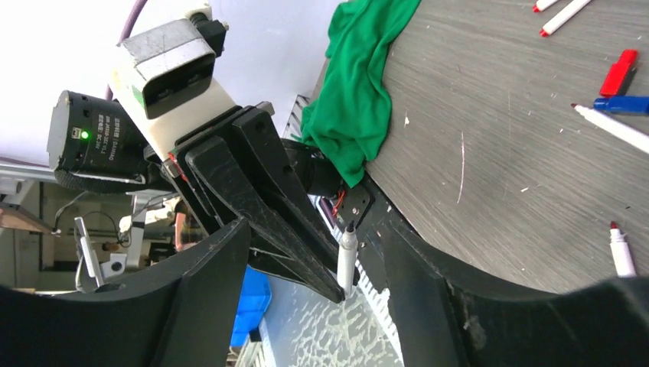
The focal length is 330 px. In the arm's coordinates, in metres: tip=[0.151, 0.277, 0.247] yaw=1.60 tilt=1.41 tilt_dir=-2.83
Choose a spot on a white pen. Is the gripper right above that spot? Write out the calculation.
White pen: at (564, 17)
Spot straight below the gripper: (571, 264)
Error right in the picture ≈ 0.053 m, ignoring height (the point only appears left of the landing spot because of the viewpoint)
Error up in the picture ≈ 0.204 m
Picture right, in the arm's axes = (cos(yaw), sin(yaw)) = (cos(1.60), sin(1.60)) = (-0.029, 1.000)
Picture up, in the arm's axes = (-sin(yaw), cos(yaw)) = (-1.000, -0.029)
Move = error right × picture right + error up × picture up = 0.053 × (-0.029, 1.000) + 0.204 × (-1.000, -0.029) = (-0.206, 0.047) m
New position = tip + move = (0.151, 0.277) + (-0.206, 0.047) = (-0.055, 0.324) m
Distance to move = √((-0.206)² + 0.047²) = 0.211 m
Lined up (within 0.02 m)? 0.211 ≥ 0.02, so no
